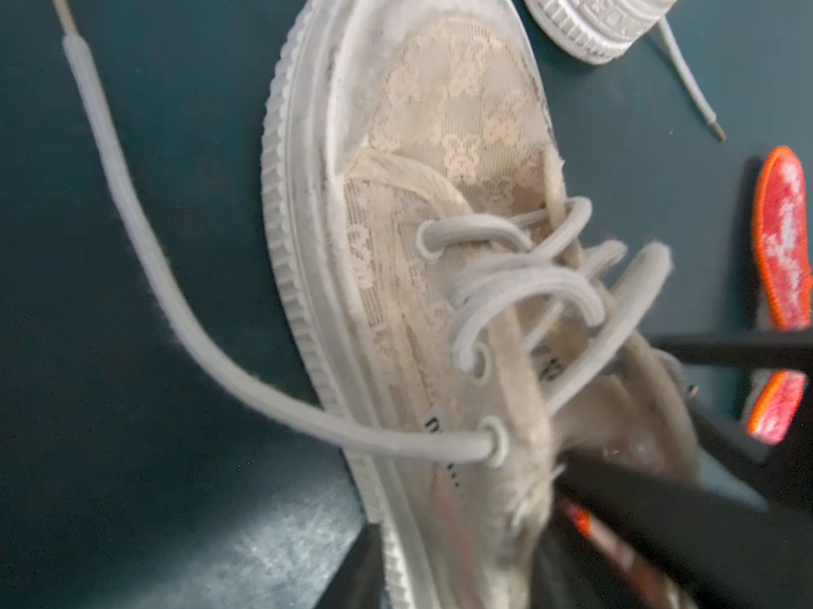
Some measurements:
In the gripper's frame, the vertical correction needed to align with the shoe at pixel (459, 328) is 1.9 inches up.
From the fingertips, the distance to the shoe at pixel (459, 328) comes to 2.0 inches.
